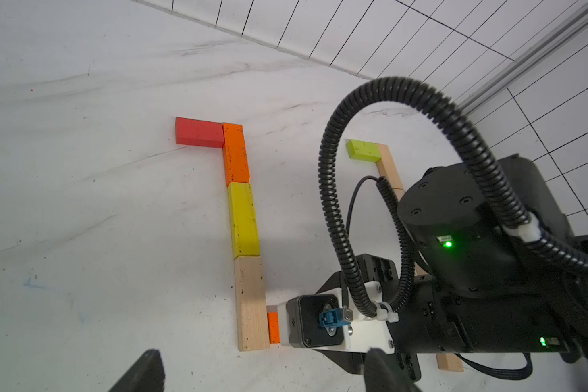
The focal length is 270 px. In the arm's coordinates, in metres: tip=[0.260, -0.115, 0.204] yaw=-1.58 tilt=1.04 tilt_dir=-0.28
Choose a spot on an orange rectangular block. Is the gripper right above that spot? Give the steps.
Orange rectangular block: pixel (235, 154)
Going straight down, the gripper lands at: (171, 367)
Error right in the image ≈ 0.043 m
Error up in the image ≈ 0.226 m
Image right, in the arm's axes = (cos(yaw), sin(yaw)) = (cos(-1.58), sin(-1.58)) = (-0.009, -1.000)
Image up, in the arm's axes = (-sin(yaw), cos(yaw)) = (1.000, -0.009)
Move = error right × image right + error up × image up = 0.043 × (-0.009, -1.000) + 0.226 × (1.000, -0.009) = (0.226, -0.045) m
Goal = tip + move = (0.260, -0.115) + (0.226, -0.045) = (0.486, -0.160) m
Length of the move = √(0.226² + (-0.045)²) = 0.230 m
Lined up (within 0.02 m)? 0.230 ≥ 0.02, so no
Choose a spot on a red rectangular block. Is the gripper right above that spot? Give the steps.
Red rectangular block: pixel (198, 132)
Going straight down, the gripper lands at: (171, 367)
Error right in the image ≈ -0.006 m, after correcting for the viewing angle (in raw pixels, the point is right of the landing spot)
Error up in the image ≈ 0.245 m
Image right, in the arm's axes = (cos(yaw), sin(yaw)) = (cos(-1.58), sin(-1.58)) = (-0.009, -1.000)
Image up, in the arm's axes = (-sin(yaw), cos(yaw)) = (1.000, -0.009)
Move = error right × image right + error up × image up = -0.006 × (-0.009, -1.000) + 0.245 × (1.000, -0.009) = (0.245, 0.004) m
Goal = tip + move = (0.260, -0.115) + (0.245, 0.004) = (0.505, -0.111) m
Length of the move = √(0.245² + 0.004²) = 0.245 m
Lined up (within 0.02 m)? 0.245 ≥ 0.02, so no
